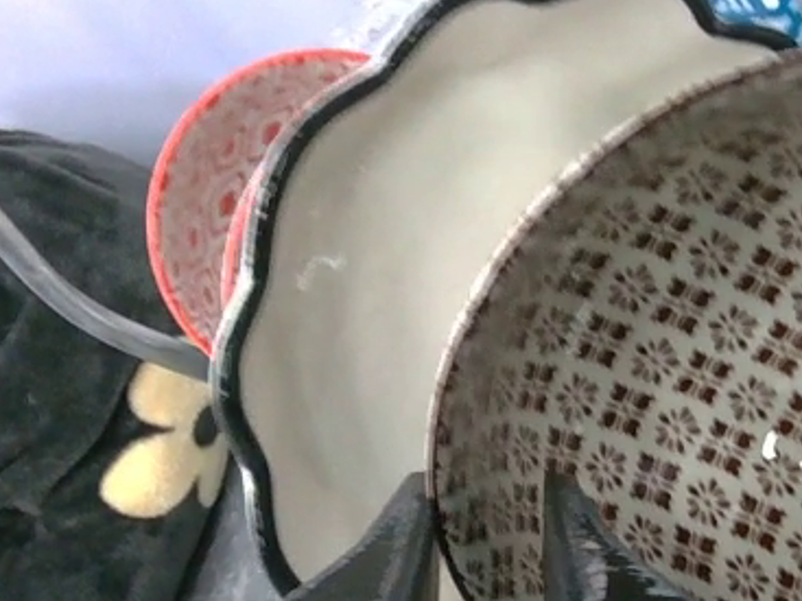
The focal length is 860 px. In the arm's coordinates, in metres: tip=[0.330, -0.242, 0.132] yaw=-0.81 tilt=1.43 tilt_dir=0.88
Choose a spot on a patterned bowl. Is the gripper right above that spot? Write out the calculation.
Patterned bowl: at (213, 151)
Going straight down, the gripper lands at: (495, 488)
Offset right in the image ≈ -0.106 m
Offset up in the image ≈ 0.137 m
Image right, in the arm's axes = (cos(yaw), sin(yaw)) = (cos(-0.81), sin(-0.81)) = (0.689, -0.724)
Image up, in the arm's axes = (-sin(yaw), cos(yaw)) = (0.724, 0.689)
Move = offset right * image right + offset up * image up = -0.106 * (0.689, -0.724) + 0.137 * (0.724, 0.689) = (0.026, 0.171) m
New position = tip + move = (0.330, -0.242) + (0.026, 0.171) = (0.356, -0.071) m
Distance to move = sqrt(0.026^2 + 0.171^2) = 0.173 m
Lined up (within 0.02 m)? 0.173 >= 0.02, so no
